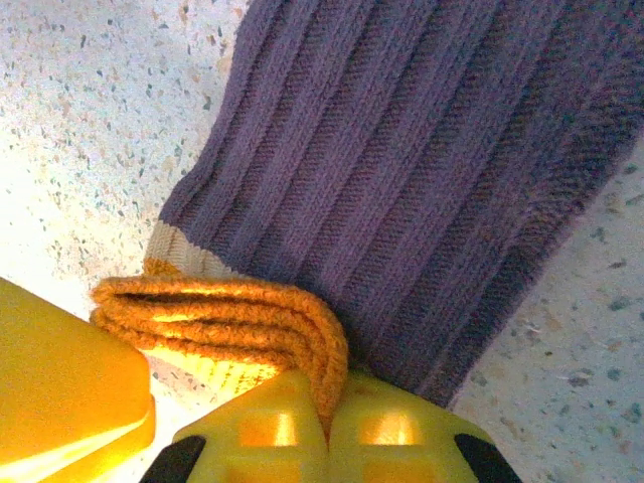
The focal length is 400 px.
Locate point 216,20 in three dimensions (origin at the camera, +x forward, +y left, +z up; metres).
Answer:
(0.101, 0.028, 0.058)

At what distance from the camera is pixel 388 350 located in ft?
0.28

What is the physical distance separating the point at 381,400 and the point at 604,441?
4.3 cm

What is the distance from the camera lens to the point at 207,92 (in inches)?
4.20

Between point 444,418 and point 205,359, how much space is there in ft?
0.18

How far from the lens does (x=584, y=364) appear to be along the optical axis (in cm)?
7.4

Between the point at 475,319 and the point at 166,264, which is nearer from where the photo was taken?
the point at 475,319

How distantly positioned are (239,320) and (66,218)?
102 mm

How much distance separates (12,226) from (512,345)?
201 millimetres

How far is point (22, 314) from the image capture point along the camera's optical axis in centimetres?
6.8

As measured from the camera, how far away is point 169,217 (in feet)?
0.37

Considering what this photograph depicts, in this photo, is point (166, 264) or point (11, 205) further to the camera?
point (11, 205)

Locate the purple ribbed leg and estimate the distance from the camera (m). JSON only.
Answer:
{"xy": [403, 151], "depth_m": 0.082}

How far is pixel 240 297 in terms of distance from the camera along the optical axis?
0.303 feet

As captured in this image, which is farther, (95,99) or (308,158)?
(95,99)

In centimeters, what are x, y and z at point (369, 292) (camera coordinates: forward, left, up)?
(8.8, -1.0, -1.0)

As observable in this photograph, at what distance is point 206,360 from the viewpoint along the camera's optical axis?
94 millimetres

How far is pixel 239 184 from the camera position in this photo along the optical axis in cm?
10.1
